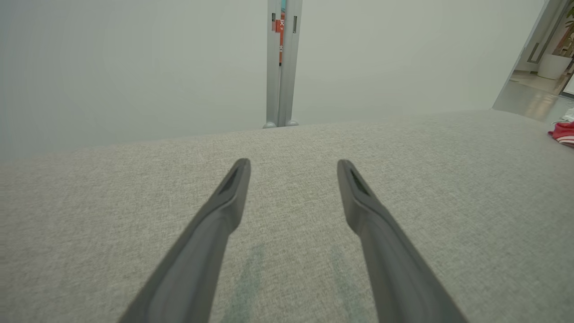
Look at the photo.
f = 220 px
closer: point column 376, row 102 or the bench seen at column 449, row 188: bench seen at column 449, row 188
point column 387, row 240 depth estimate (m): 0.067
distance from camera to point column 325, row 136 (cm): 27.9
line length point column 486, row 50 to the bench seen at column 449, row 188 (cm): 89.2
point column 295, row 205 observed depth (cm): 16.5
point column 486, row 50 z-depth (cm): 74.9
